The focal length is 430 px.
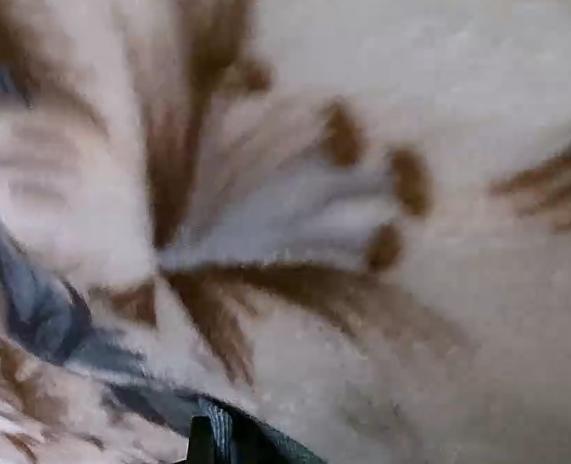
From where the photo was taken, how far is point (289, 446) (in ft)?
0.282

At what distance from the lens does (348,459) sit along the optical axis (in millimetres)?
85

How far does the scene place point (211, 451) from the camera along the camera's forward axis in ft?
0.276

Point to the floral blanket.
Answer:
[467,57]

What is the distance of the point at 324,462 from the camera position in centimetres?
8.7
